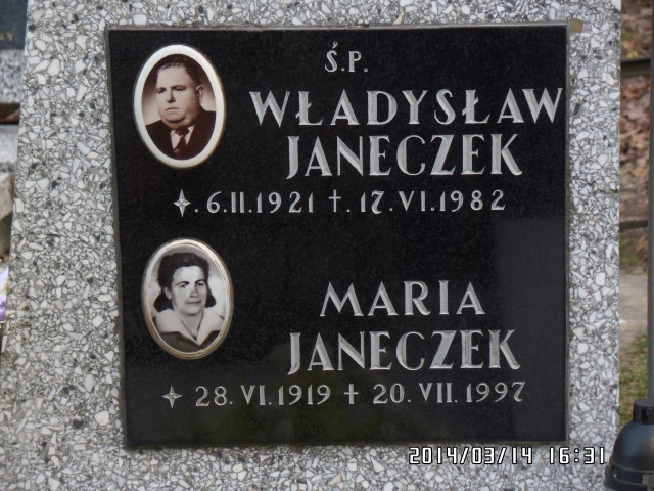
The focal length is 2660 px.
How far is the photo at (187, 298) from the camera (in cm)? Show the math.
Edge pixels: (187, 238), (187, 359)
Actual span ≈ 12.1 cm
Apparent span = 359 - 238 = 121 px
Depth = focal length * actual span / apparent span = 2660 * 12.1 / 121 = 266.0 cm
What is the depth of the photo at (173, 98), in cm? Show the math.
Edge pixels: (180, 44), (179, 168)
Actual span ≈ 12.1 cm
Apparent span = sqrt((180 - 179)^2 + (168 - 44)^2) = 124 px
Depth = focal length * actual span / apparent span = 2660 * 12.1 / 124 = 259.6 cm
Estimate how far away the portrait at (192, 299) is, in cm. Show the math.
Edge pixels: (187, 238), (187, 359)
Actual span ≈ 12.1 cm
Apparent span = 359 - 238 = 121 px
Depth = focal length * actual span / apparent span = 2660 * 12.1 / 121 = 266.0 cm
